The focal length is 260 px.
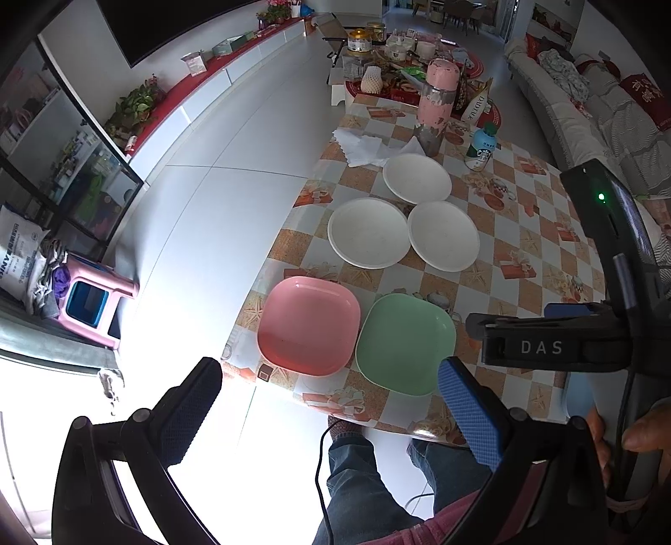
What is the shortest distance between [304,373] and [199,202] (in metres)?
1.20

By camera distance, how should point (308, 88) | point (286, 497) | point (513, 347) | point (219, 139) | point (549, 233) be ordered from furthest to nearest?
point (308, 88) > point (219, 139) > point (286, 497) > point (549, 233) > point (513, 347)

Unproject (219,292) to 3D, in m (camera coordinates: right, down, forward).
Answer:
(-0.463, 0.028, 1.013)

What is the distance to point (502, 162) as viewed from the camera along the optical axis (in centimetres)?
49.1

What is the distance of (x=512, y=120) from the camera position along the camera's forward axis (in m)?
1.36

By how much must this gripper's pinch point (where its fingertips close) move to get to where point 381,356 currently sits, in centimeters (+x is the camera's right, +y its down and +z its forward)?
(7.7, 6.9, 23.7)

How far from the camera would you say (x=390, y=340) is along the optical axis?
0.38 metres

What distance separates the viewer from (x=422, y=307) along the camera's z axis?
14.79 inches

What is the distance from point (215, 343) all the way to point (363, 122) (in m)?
0.93

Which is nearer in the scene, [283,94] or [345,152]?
[345,152]

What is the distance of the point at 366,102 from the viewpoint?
57.1 cm

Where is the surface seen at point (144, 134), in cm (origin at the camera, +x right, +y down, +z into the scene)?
(-112.1, -91.6, 105.6)

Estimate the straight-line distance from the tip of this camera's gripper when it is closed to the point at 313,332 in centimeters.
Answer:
25.2

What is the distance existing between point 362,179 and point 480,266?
0.28 metres

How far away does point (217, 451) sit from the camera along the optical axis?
0.81 metres

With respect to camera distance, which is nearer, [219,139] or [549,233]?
[549,233]

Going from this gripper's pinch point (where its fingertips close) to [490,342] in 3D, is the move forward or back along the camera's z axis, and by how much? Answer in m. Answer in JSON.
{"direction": "back", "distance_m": 0.026}

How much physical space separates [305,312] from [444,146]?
1.651 feet

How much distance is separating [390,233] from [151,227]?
1340 mm

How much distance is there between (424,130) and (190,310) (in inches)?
41.76

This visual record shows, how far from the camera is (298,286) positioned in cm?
39.4

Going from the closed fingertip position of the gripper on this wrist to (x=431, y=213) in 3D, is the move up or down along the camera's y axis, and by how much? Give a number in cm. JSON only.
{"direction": "up", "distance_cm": 15.9}

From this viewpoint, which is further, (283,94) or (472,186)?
(283,94)

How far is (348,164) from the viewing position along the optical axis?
48.7 cm

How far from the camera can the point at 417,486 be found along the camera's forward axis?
2.410 ft

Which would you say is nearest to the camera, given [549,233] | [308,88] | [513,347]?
[513,347]

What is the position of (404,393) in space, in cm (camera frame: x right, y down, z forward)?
(10.8, 15.6, 34.0)
